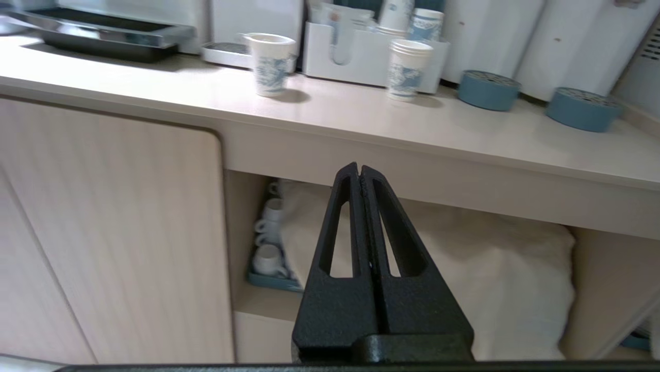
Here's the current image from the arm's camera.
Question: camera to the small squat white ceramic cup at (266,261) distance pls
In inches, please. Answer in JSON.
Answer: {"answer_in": 32.6}

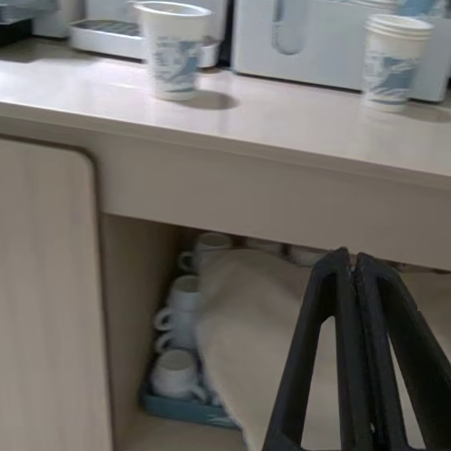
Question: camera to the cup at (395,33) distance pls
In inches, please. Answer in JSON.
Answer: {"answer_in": 26.6}

